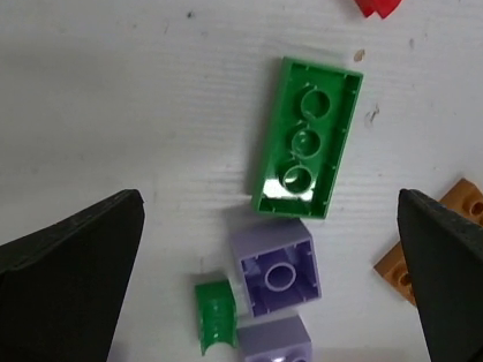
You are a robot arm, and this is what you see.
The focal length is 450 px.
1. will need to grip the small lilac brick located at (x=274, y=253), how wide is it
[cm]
3.1 cm
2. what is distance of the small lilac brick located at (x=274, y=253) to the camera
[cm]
18.6 cm
